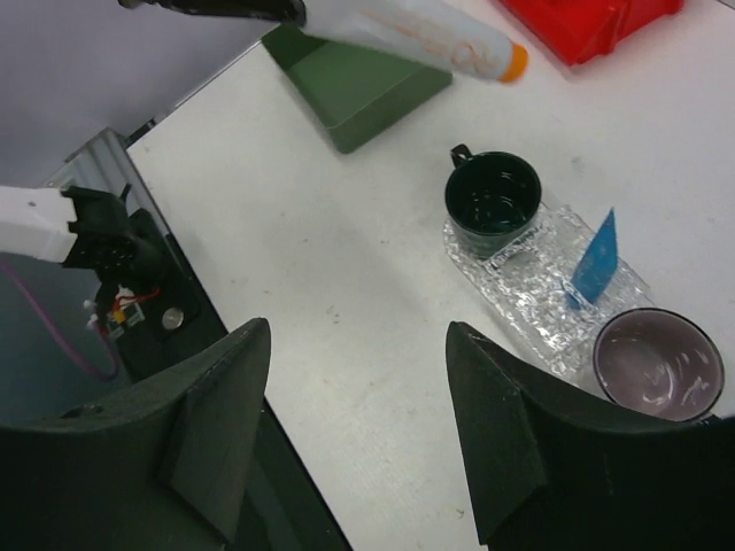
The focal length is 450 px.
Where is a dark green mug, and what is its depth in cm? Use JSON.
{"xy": [493, 195], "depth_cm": 49.6}
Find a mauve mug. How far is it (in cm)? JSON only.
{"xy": [657, 362], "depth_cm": 40.6}
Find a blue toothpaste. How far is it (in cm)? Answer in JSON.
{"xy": [597, 258], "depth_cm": 33.8}
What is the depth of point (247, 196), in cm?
61.1
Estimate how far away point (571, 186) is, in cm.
49.6
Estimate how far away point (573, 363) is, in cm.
43.6
